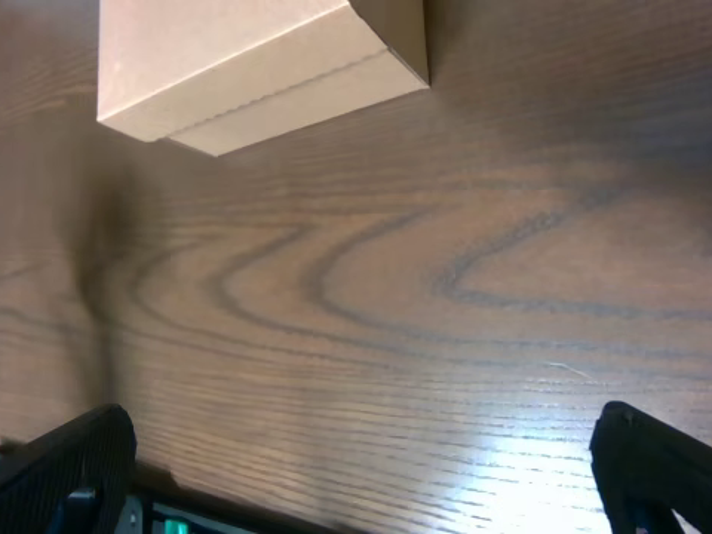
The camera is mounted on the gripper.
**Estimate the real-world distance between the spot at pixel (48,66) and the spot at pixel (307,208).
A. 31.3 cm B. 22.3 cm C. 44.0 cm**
C

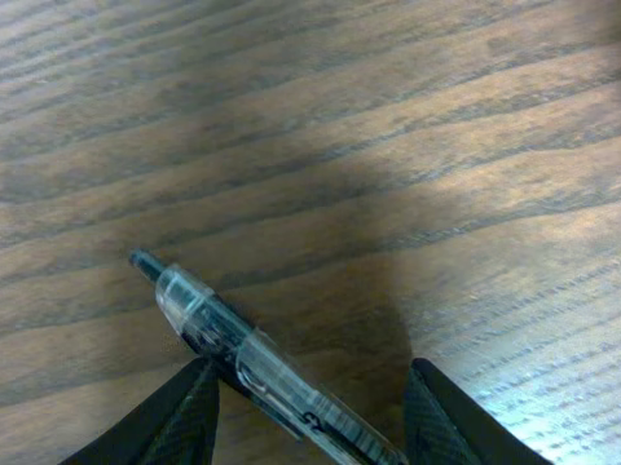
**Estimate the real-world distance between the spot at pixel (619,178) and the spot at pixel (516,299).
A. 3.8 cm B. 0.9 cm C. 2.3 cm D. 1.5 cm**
A

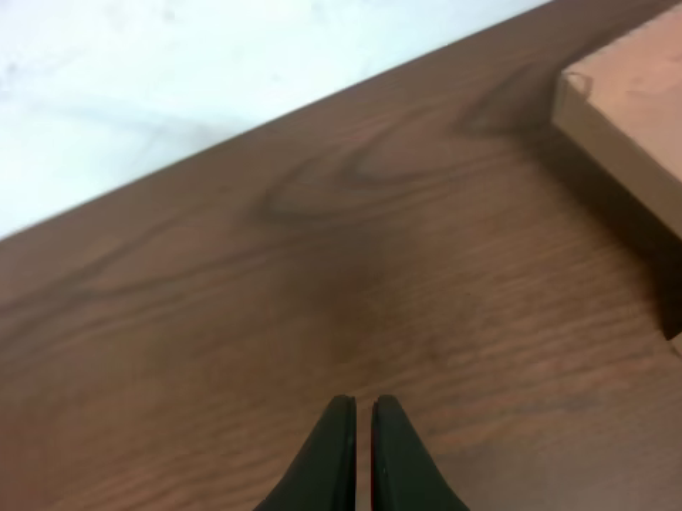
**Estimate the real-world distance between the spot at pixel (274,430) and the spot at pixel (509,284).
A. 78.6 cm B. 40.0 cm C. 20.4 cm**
C

